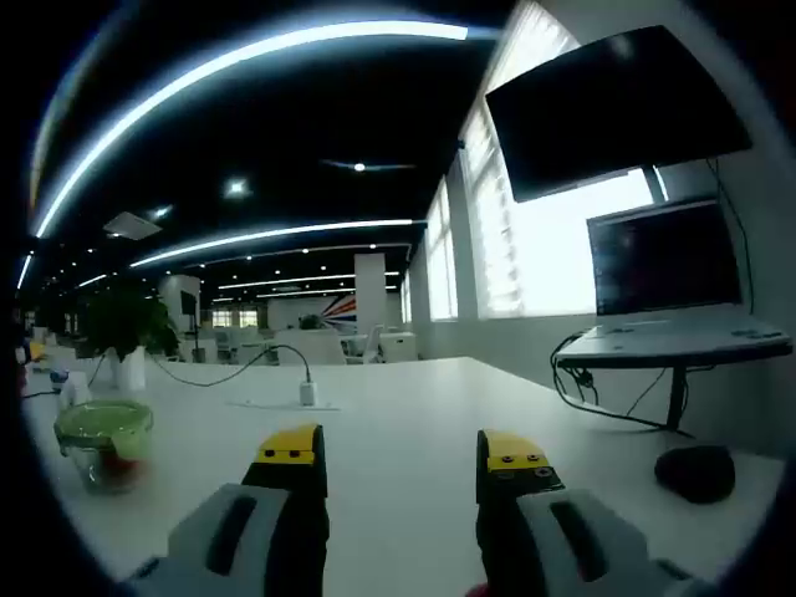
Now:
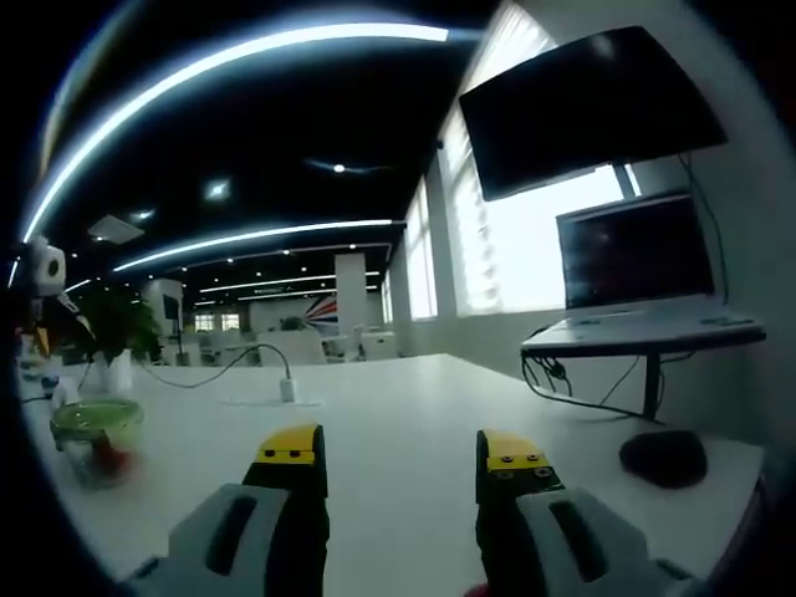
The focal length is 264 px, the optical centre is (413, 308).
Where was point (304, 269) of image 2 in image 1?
[323, 268]
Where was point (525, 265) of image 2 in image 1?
[548, 268]
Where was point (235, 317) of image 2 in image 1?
[253, 314]
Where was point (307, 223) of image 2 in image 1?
[326, 222]
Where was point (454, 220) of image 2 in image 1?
[476, 221]
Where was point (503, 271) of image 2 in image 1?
[526, 274]
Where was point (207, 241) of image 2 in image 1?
[224, 239]
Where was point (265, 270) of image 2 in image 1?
[284, 268]
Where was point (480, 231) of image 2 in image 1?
[504, 233]
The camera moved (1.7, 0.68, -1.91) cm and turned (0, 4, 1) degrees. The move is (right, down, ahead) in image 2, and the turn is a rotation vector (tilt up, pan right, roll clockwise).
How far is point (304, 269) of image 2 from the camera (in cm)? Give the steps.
Match in image 1: (323, 268)
Lens distortion: too large to triangulate
Depth ~ 473.2 cm
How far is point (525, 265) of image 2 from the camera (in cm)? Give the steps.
Match in image 1: (548, 268)
Lens distortion: too large to triangulate
Depth ~ 126.9 cm
